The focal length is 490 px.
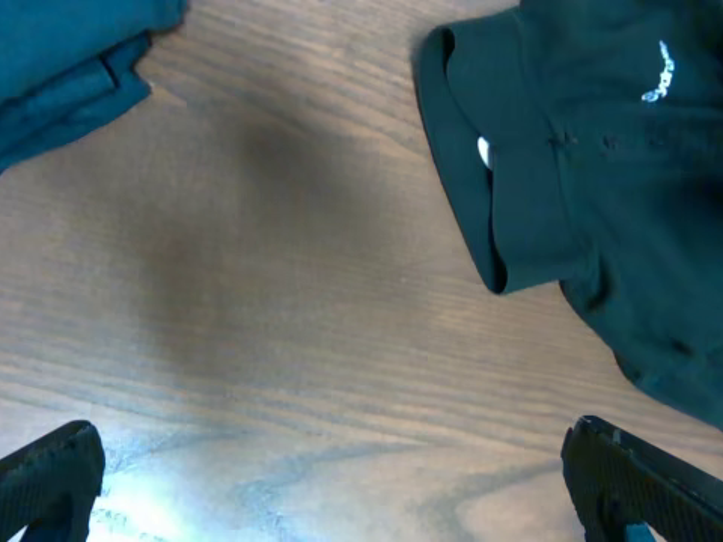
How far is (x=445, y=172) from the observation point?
33.6 centimetres

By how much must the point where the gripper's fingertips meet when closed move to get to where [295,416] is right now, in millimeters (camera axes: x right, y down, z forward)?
(-31, 48, 180)

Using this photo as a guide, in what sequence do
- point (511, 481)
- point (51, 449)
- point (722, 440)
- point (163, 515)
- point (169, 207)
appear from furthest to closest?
point (722, 440)
point (511, 481)
point (169, 207)
point (163, 515)
point (51, 449)

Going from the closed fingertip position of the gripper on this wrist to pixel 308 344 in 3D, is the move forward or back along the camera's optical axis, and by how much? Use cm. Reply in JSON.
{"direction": "forward", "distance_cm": 19.0}

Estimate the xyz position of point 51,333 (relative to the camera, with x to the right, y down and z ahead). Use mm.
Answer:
(-160, 32, 243)

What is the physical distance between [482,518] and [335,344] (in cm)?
14.0

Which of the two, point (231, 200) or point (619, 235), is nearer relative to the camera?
point (231, 200)

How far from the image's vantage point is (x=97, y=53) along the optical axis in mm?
243

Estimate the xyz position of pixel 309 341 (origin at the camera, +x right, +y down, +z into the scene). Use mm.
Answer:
(-31, 41, 285)

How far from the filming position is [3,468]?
0.07m

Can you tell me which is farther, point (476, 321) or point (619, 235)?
point (619, 235)

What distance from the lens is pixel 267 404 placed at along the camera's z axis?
0.27 meters

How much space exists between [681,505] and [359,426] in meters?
0.23

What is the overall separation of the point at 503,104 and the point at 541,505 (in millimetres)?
272

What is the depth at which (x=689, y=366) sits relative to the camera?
347 mm

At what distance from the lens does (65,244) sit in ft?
0.83

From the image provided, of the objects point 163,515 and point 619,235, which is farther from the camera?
point 619,235

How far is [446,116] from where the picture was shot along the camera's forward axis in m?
0.34

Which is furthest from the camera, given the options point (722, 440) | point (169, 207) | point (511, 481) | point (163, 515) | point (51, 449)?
point (722, 440)

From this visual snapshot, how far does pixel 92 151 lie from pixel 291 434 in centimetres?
19.4

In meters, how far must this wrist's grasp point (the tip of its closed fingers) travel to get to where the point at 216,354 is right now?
0.19

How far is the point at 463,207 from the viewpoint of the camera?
1.099 feet

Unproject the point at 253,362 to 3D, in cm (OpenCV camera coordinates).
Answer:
(-6.1, 5.1, 27.3)

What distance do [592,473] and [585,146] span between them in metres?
0.33

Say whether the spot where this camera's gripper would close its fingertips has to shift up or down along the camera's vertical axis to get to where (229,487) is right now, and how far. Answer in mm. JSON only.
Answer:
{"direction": "down", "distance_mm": 82}

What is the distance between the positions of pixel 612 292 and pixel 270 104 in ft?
0.86

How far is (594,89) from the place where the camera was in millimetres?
374
